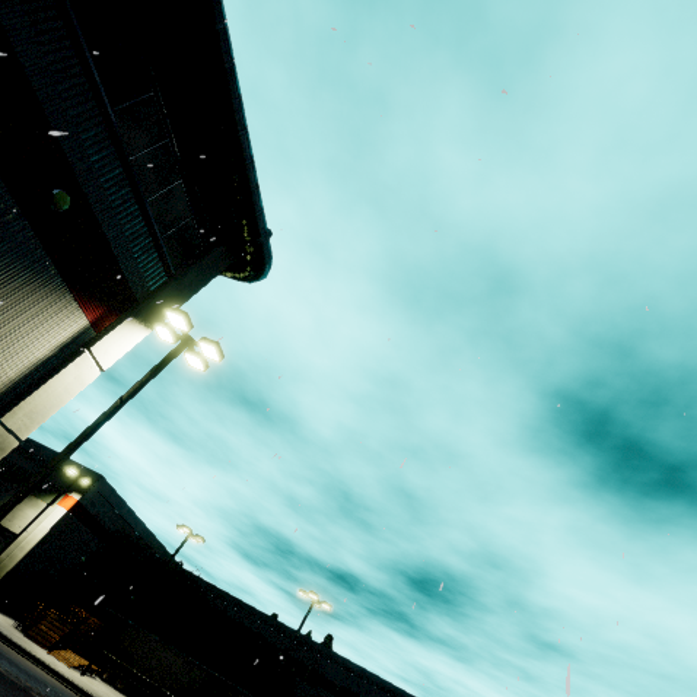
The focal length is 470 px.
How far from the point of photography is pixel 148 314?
566 inches

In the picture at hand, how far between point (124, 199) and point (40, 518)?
120ft

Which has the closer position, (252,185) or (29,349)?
(29,349)

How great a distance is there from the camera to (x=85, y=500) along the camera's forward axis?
40.5 meters

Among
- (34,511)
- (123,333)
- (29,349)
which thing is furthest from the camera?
(34,511)

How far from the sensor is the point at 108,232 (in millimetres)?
12690

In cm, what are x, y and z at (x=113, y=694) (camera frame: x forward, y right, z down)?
(3000, -1449, 2174)

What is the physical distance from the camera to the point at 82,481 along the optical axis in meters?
40.4

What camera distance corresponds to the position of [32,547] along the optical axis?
37333 mm

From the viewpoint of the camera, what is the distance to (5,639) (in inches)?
1069

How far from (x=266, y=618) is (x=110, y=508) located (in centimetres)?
2177

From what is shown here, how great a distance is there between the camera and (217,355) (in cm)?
1471

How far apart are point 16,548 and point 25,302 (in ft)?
115

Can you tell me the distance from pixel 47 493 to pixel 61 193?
38.0 m

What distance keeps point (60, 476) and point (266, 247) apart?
35.9 metres

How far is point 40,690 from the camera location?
68.1ft

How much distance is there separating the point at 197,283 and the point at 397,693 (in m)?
49.3

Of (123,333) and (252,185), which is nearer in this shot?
(123,333)

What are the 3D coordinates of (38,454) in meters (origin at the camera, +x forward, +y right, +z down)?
(43.05, -26.52, 9.30)

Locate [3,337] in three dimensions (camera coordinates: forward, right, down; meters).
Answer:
(11.22, -7.58, -0.21)

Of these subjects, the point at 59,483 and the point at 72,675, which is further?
the point at 59,483

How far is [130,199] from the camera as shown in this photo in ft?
42.5

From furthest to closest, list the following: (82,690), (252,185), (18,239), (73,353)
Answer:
(82,690) > (252,185) > (73,353) > (18,239)
